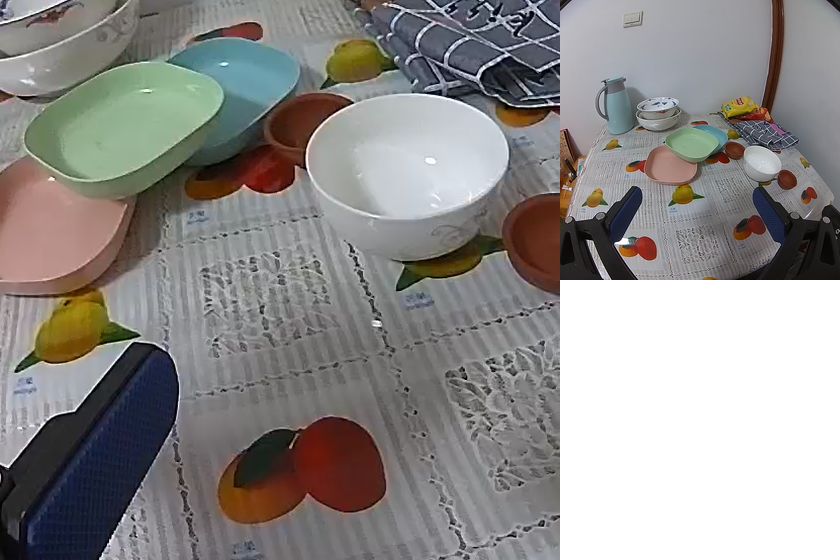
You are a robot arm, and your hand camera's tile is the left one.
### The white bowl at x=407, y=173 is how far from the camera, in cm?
Roughly 40.1 cm

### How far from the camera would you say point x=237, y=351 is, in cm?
Roughly 35.7 cm

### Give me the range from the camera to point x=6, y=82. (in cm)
Roughly 55.9 cm

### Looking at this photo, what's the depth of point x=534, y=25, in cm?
Roughly 48.8 cm

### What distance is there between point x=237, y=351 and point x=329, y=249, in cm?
Roughly 9.3 cm

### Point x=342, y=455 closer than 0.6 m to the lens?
Yes

